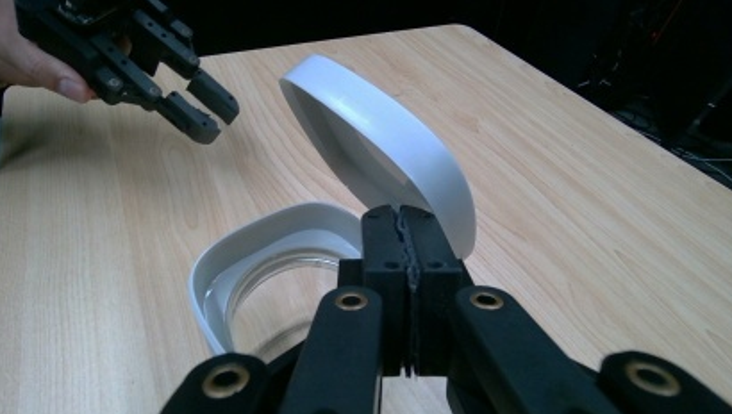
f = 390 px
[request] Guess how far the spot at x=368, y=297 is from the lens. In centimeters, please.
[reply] 7.2 cm
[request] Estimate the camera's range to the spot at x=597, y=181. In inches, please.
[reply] 14.9 in
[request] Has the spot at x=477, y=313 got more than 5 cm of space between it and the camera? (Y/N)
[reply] Y
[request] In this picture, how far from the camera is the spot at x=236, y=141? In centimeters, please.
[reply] 36.5 cm
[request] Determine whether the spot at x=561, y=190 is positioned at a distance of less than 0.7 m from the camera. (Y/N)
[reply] Y
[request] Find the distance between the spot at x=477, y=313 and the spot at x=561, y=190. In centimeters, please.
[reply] 34.0 cm
